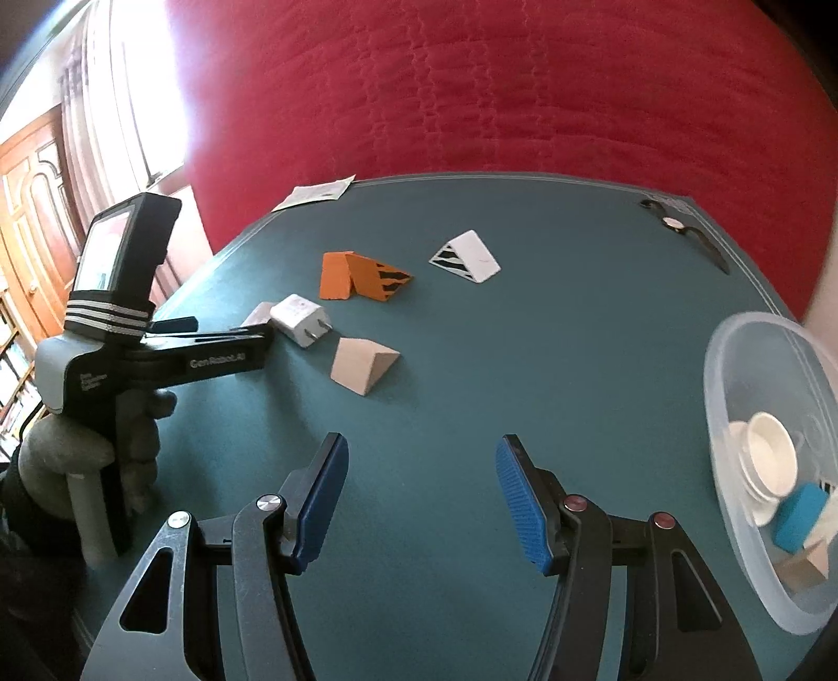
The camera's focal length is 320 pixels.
Query: I want a half-size crop that includes the wristwatch. Which half do I discard, left or right?
Result: left
Query: If the image is cropped to the columns between its right edge and the adapter's center, is the wristwatch's center inside the crop?
Result: yes
